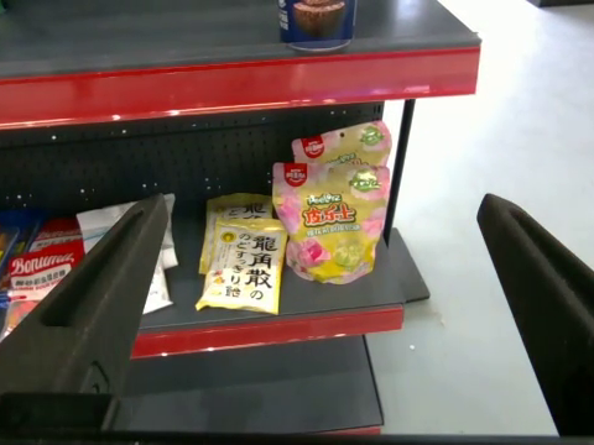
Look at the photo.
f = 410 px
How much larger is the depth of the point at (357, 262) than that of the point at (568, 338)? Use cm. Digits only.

58.7

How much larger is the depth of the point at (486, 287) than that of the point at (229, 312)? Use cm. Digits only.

62.7

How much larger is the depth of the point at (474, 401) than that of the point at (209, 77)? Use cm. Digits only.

70.8

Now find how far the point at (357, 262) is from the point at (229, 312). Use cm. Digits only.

22.1

